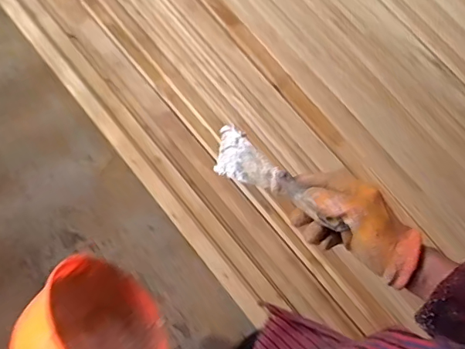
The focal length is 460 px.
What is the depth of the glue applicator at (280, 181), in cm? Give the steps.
Endpoints: (221, 127), (341, 232)
Physical size ≈ 19.6 cm
Size in pixels = √((341 − 221)² + (232 − 127)²) = 159 px
Depth = focal length × physical size / size in pixels = 460 × 19.6 / 159 = 56.7 cm
